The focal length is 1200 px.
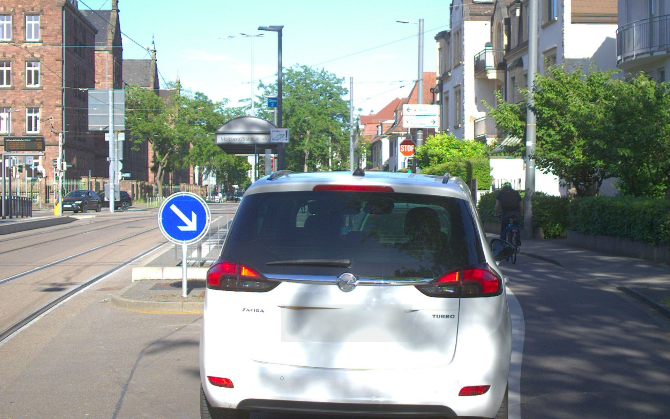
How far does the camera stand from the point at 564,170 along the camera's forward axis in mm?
37363

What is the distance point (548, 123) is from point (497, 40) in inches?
1291

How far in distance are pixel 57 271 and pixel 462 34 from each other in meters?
52.1

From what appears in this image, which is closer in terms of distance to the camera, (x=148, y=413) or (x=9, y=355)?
(x=148, y=413)

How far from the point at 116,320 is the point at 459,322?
8.63m

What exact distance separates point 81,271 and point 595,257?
440 inches

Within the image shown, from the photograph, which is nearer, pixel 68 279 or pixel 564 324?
pixel 564 324

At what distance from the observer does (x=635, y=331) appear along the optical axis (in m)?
13.5

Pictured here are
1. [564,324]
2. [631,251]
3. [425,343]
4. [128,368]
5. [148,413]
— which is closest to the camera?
[425,343]

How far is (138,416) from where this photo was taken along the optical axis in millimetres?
8059

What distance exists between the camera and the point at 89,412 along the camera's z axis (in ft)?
26.8

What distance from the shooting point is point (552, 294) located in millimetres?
17920

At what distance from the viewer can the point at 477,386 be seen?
6.35 metres

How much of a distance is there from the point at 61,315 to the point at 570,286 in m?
8.69

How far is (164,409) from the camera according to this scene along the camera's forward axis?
8193 mm

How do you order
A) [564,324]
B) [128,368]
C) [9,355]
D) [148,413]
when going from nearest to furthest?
[148,413]
[128,368]
[9,355]
[564,324]

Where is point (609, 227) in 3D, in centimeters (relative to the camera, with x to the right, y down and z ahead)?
(650, 51, 2809)

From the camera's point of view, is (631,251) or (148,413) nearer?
(148,413)

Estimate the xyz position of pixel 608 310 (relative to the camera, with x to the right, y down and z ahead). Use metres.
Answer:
(3.64, 1.38, 15.79)

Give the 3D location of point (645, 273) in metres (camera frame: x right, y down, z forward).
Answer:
(5.71, 1.25, 21.89)

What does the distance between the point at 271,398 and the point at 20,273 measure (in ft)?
51.3

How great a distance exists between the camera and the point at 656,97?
94.0 ft

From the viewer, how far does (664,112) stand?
27.7 meters
